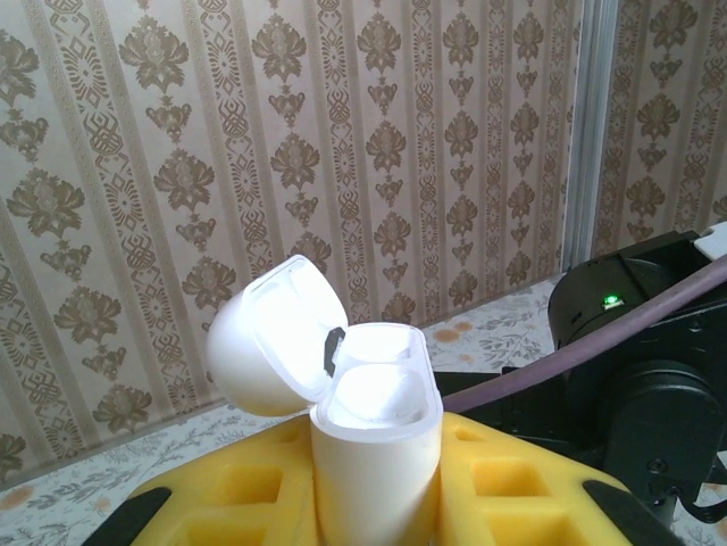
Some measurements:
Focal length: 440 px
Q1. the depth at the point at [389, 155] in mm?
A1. 654 millimeters

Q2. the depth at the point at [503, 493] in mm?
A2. 72 millimeters

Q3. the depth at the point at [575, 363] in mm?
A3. 152 millimeters

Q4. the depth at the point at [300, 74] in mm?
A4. 558 millimeters

